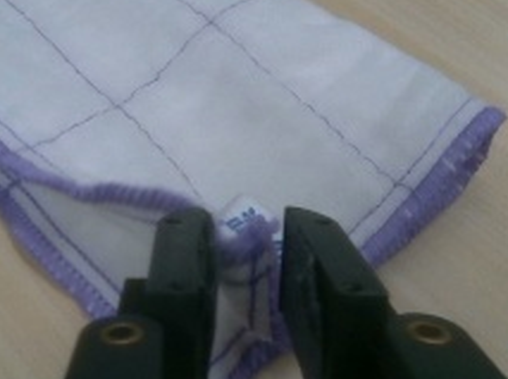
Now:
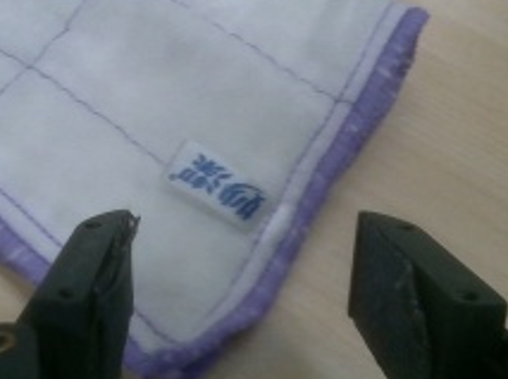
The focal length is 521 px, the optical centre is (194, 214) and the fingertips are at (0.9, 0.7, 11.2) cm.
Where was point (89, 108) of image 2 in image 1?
[163, 152]
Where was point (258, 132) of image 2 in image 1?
[312, 200]
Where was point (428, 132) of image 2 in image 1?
[491, 230]
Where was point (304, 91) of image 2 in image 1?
[365, 170]
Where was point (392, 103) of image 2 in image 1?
[456, 196]
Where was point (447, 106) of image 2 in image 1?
out of view
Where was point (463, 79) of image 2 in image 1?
out of view
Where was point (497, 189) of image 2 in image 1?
out of view
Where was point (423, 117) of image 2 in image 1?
[489, 215]
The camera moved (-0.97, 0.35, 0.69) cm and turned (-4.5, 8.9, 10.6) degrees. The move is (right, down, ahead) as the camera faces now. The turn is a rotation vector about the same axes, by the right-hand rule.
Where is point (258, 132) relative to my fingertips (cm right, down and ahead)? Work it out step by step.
In image 1: (312, 200)
Lens distortion: small
Without the rotation = (312, 200) rotated by (4.5, -8.9, -10.6) degrees = (222, 146)
Parallax in x = 222 - 258 = -36 px
Pixels from centre = 222 - 194 = 28 px
Depth = (focal length · move right - pixels from centre · move ahead) / parallax = (521 · (-0.97) - 28 · 0.69) / (-36) = (-505.37 - 19.32) / (-36) = -524.69 / (-36) = 14.6 cm
Right of the camera = (x - centre x) · depth / focal length = (258 - 194) · 14.6 / 521 = 1.8 cm
Down from the camera = (y - centre y) · depth / focal length = (132 - 214) · 14.6 / 521 = -2.3 cm
Offset = (right, down, depth) - fingertips = (1.8, -2.3, 14.6) - (0.9, 0.7, 11.2) = (0.9, -3.0, 3.4) cm
Between the fingers? no
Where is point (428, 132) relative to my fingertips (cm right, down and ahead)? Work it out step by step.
In image 1: (491, 230)
Lens distortion: small
Without the rotation = (491, 230) rotated by (4.5, -8.9, -10.6) degrees = (388, 145)
Parallax in x = 388 - 428 = -40 px
Pixels from centre = 388 - 194 = 194 px
Depth = (focal length · move right - pixels from centre · move ahead) / parallax = (521 · (-0.97) - 194 · 0.69) / (-40) = (-505.37 - 133.86) / (-40) = -639.23 / (-40) = 16.0 cm
Right of the camera = (x - centre x) · depth / focal length = (428 - 194) · 16.0 / 521 = 7.2 cm
Down from the camera = (y - centre y) · depth / focal length = (132 - 214) · 16.0 / 521 = -2.5 cm
Offset = (right, down, depth) - fingertips = (7.2, -2.5, 16.0) - (0.9, 0.7, 11.2) = (6.3, -3.2, 4.8) cm
Between the fingers? no
